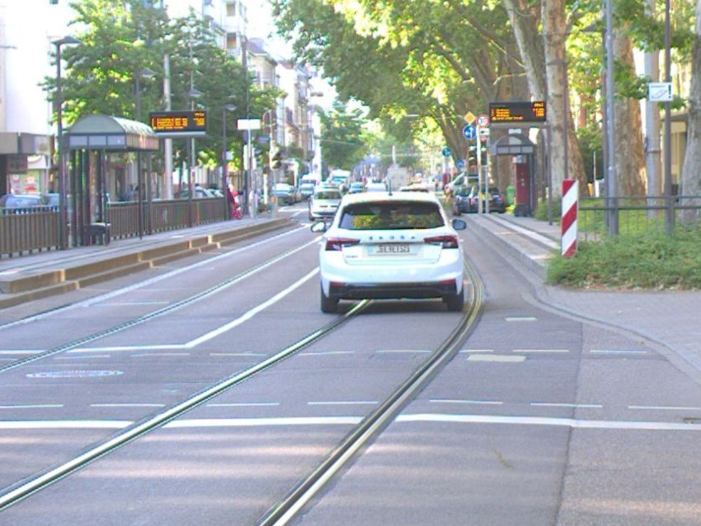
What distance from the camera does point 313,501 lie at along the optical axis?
14016 millimetres

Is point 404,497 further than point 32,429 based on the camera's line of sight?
No

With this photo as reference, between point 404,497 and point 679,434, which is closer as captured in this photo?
point 404,497

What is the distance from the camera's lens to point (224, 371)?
928 inches

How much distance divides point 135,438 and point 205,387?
12.5 ft

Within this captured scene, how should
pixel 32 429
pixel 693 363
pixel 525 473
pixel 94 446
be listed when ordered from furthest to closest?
pixel 693 363, pixel 32 429, pixel 94 446, pixel 525 473

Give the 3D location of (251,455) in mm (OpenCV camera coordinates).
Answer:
(-559, 1078, 16374)

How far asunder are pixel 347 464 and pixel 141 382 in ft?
22.7

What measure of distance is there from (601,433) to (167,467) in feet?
10.4

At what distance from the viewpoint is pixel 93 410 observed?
775 inches

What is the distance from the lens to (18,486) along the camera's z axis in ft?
49.5

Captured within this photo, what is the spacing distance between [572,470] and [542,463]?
0.35 m

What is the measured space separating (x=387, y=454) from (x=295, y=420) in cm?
246

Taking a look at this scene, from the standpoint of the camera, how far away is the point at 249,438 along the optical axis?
17.4 metres

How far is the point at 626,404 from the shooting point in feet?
66.3

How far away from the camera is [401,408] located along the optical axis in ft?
64.4

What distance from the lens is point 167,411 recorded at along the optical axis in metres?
20.0

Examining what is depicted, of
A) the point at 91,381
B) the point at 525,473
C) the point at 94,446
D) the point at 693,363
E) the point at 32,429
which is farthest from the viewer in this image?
the point at 693,363

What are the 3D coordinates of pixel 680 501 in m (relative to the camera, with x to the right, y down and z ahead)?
(1.61, 1.16, 14.14)

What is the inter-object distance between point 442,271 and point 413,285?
0.39m

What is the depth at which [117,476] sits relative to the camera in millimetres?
15436

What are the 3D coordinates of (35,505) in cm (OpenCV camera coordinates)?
(-152, 116, 1404)

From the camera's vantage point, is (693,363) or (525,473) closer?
(525,473)
